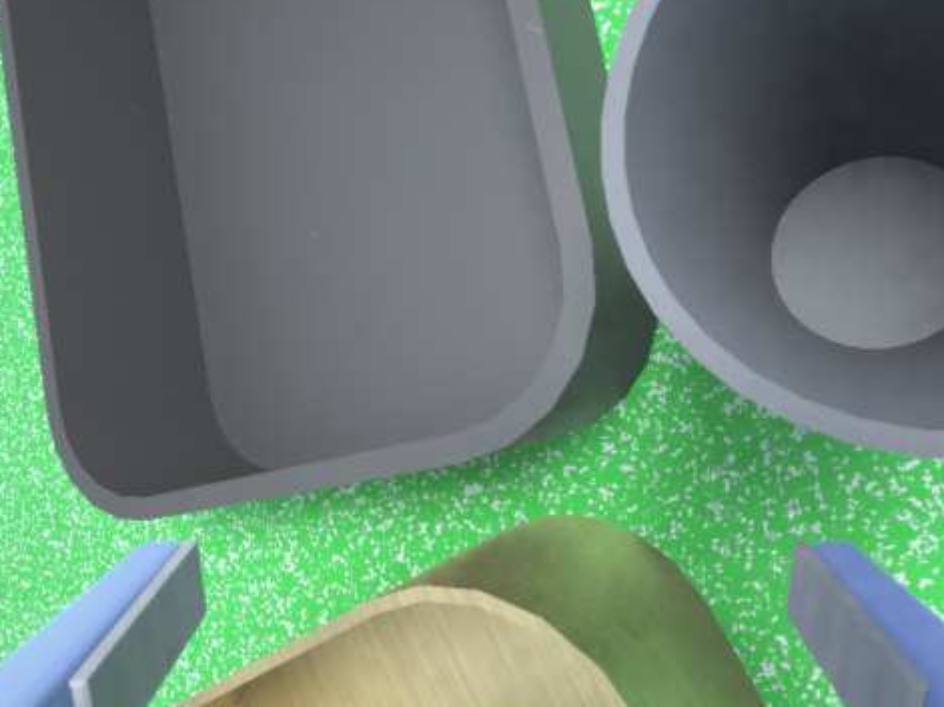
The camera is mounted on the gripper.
Please estimate the fingertips' distance from the cup. Use cm. No need to be exact. Write numbers in words.
Answer: thirteen centimetres
What's nearer the fingertips, the spot at x=67, y=269 or the spot at x=465, y=497?
Answer: the spot at x=465, y=497
distance left right from fingers to the bin at x=301, y=137? Use cm. No need to be exact. Write numbers in words.
Answer: seven centimetres to the left
what's the forward distance to the bin at x=301, y=137 from the fingertips along the tool axis
Use cm. No need to be exact. Write numbers in words.
Answer: eighteen centimetres
What would it take, sideways and vertically, for the arm to point at the spot at x=848, y=237? Use cm. No need to be exact. Write numbers in words.
Answer: nine centimetres to the right; four centimetres up
Q: Based on the wrist camera image, which vertical direction must the end effector shift to point directly at the bin at x=301, y=137?
Answer: up
Moving forward 20 centimetres along where it's aimed, does the hand stay short of the spot at x=848, y=237?
Answer: no
